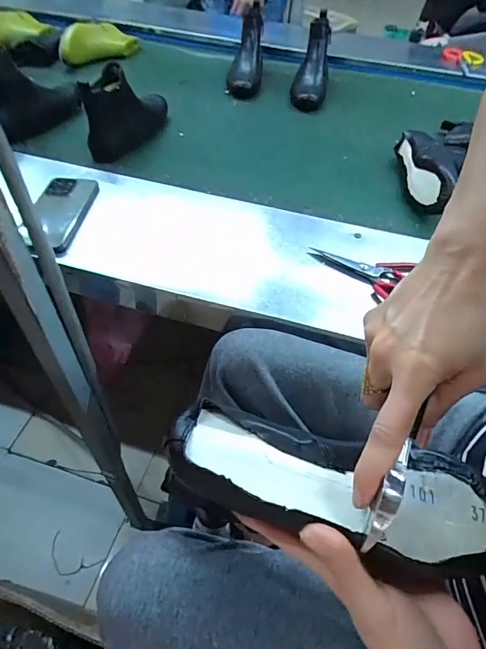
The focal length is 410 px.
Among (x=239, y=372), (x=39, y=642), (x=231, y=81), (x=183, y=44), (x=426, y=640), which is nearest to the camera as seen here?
(x=426, y=640)

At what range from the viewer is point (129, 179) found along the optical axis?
71.1 centimetres

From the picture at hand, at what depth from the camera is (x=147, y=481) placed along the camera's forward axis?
1.150 metres

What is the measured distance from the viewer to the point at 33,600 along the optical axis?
0.683 metres

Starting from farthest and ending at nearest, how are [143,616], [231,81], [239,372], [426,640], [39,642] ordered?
1. [231,81]
2. [39,642]
3. [239,372]
4. [143,616]
5. [426,640]

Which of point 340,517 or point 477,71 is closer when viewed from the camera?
point 340,517

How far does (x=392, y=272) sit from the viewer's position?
1.903 ft

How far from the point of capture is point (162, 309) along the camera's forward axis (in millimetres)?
585

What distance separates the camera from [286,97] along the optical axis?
1006mm

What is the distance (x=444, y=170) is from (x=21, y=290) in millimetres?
656

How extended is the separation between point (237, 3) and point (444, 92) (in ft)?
2.627

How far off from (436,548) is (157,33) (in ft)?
4.820

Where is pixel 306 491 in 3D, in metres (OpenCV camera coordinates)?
(0.042, 0.109, 0.268)

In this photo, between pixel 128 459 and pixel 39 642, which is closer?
pixel 39 642

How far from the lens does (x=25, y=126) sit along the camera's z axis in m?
0.813

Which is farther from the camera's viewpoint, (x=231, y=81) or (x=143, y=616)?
(x=231, y=81)

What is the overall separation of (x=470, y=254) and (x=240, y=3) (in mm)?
1631

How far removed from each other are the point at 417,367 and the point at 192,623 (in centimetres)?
26.8

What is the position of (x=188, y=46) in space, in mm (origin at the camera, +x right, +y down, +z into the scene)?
(-159, -810, 1196)

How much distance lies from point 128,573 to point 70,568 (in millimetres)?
828

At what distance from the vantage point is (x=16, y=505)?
1097 millimetres

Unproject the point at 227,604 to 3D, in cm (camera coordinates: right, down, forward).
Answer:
(-1.2, 22.4, 32.8)

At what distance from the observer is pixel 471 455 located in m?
0.362
